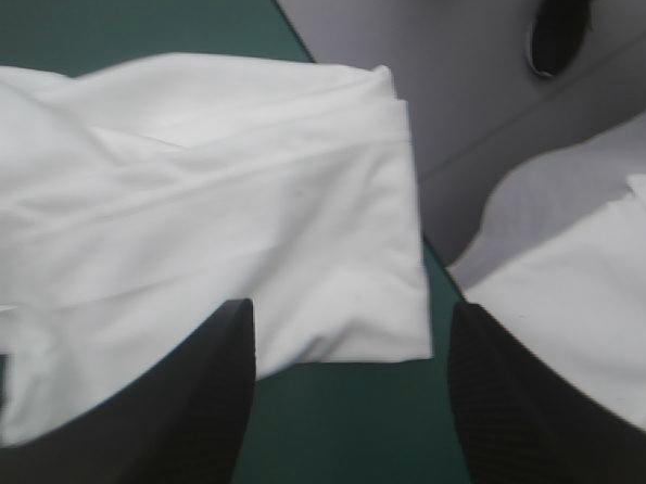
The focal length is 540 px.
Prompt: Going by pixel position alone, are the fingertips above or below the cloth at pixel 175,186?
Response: below

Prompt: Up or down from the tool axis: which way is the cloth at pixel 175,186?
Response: down

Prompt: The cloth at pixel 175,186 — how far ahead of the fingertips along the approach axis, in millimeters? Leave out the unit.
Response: 171

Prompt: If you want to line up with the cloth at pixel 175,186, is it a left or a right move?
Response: left

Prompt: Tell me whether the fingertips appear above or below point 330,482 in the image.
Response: above

